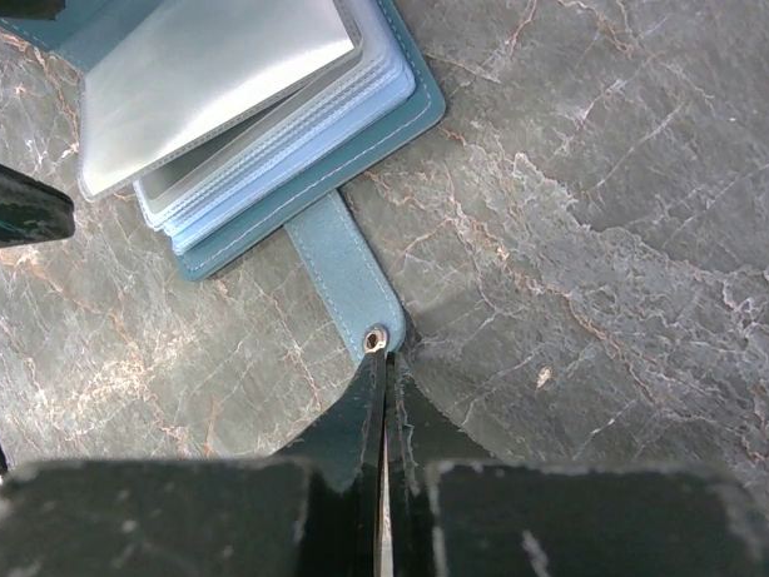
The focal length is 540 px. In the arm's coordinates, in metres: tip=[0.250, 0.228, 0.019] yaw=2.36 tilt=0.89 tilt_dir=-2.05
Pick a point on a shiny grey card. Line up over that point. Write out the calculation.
Shiny grey card: at (219, 55)
Where the gripper would land: (402, 355)
Gap right in the picture ≈ -0.046 m
Gap up in the picture ≈ 0.086 m
Picture right, in the arm's axes = (cos(yaw), sin(yaw)) = (cos(2.36), sin(2.36)) = (-0.710, 0.704)
Picture up, in the arm's axes = (-sin(yaw), cos(yaw)) = (-0.704, -0.710)
Move = gap right × picture right + gap up × picture up = -0.046 × (-0.710, 0.704) + 0.086 × (-0.704, -0.710) = (-0.028, -0.093) m
Target = tip + move = (0.250, 0.228) + (-0.028, -0.093) = (0.222, 0.135) m
Length of the move = √((-0.028)² + (-0.093)²) = 0.097 m
Already lined up (within 0.02 m)? 0.097 ≥ 0.02, so no
